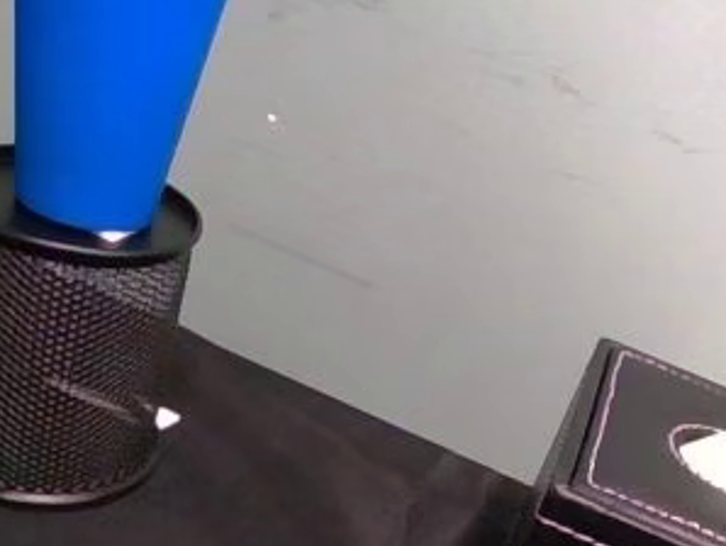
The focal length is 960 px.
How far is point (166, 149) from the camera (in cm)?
29.5
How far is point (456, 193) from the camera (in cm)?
66.9
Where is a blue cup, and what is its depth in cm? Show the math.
Pixel: (118, 10)
Edge pixels: (14, 54), (189, 107)
Size in the image = √((189 − 14)² + (107 − 54)²) = 183 px
True size ≈ 5.1 cm
Depth = focal length × true size ÷ size in the image = 960 × 5.1 ÷ 183 = 26.8 cm
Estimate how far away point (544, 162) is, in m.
0.639
